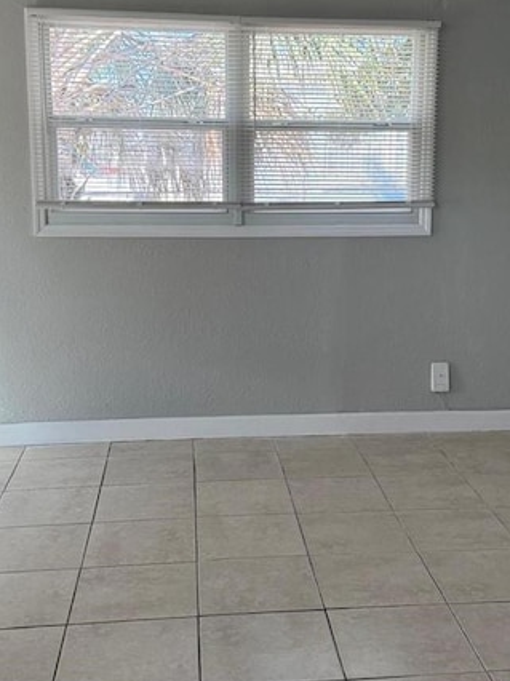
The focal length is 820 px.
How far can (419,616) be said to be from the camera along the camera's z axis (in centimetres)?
241

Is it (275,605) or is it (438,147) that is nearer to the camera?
(275,605)

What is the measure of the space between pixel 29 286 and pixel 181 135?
973mm

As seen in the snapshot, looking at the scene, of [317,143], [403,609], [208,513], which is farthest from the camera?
[317,143]

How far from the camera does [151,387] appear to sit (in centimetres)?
393

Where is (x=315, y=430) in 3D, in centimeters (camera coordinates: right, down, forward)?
(30, 43, 401)

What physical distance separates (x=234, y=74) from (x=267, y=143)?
1.12 feet

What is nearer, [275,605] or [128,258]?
[275,605]

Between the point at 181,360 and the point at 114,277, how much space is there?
496mm

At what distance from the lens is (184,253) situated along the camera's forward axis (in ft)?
12.5

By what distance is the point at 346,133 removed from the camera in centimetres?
373

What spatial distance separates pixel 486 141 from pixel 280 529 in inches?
81.2

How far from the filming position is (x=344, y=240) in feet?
12.6

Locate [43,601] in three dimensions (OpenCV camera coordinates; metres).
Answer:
(-0.62, 0.77, 2.54)

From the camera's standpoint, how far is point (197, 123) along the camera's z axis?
3.67 meters

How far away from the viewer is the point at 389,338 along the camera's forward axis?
3.95 metres

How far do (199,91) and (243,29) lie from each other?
1.13 ft

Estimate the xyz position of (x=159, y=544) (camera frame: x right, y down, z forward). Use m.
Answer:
(-0.32, 0.69, 2.90)

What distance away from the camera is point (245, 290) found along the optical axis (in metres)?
3.86

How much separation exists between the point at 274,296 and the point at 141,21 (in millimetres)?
1367

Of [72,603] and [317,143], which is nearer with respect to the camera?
[72,603]

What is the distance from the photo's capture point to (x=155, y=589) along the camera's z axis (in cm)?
260

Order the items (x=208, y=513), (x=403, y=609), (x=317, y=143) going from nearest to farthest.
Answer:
(x=403, y=609) → (x=208, y=513) → (x=317, y=143)
